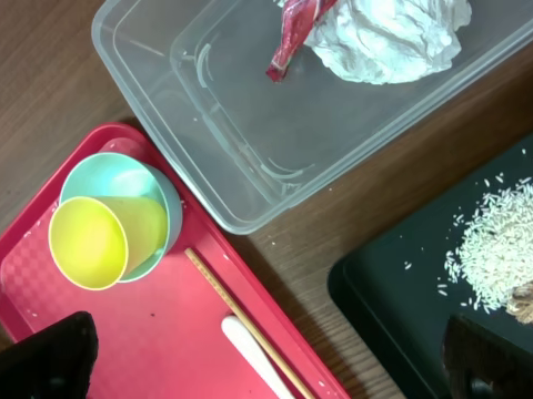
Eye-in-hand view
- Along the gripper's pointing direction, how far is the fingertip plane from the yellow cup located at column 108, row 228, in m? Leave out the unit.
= 0.201
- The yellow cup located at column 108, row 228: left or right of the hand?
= left
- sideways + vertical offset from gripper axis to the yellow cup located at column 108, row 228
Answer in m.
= left: 0.141, then down: 0.083
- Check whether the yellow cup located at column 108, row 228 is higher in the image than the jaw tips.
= yes
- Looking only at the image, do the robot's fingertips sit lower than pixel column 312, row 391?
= no
